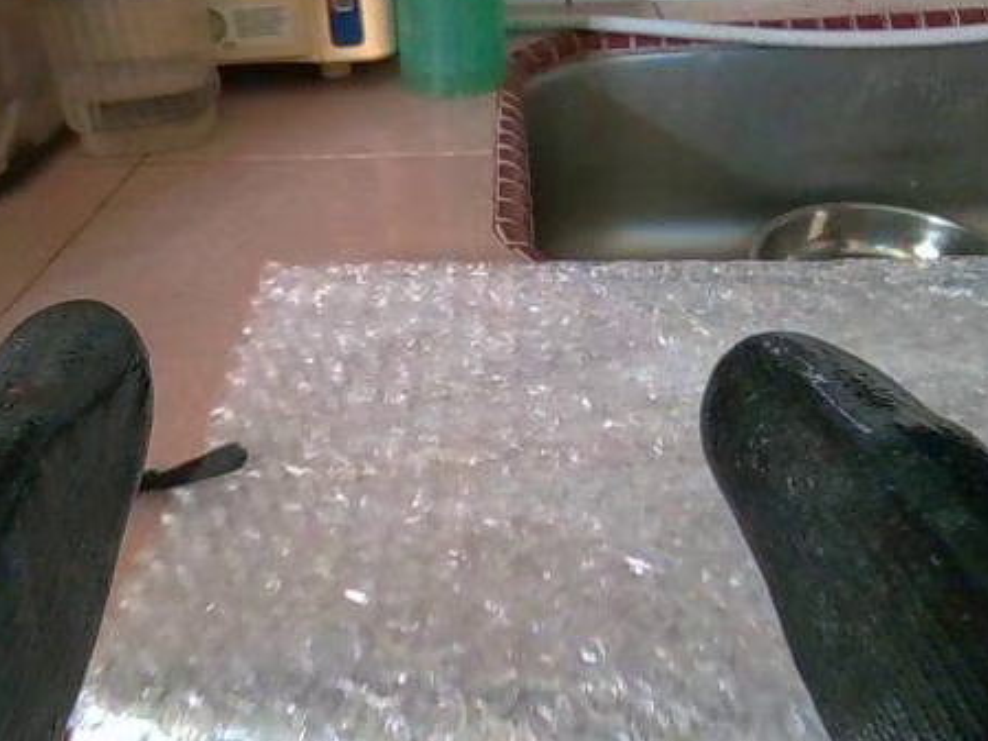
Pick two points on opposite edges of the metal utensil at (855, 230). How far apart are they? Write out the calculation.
Real span ≈ 13.2 cm
Edge pixels: (762, 230), (973, 230)
Span in pixels = 973 − 762 = 211 px
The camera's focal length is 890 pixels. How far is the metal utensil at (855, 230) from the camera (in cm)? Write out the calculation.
Distance = focal length × real span / span in pixels = 890 × 13.2 / 211 = 55.7 cm
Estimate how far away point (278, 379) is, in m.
0.259
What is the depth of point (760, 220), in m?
0.599
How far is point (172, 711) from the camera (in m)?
0.175
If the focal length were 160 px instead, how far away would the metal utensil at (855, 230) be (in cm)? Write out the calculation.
Distance = focal length × real span / span in pixels = 160 × 13.2 / 211 = 10.0 cm
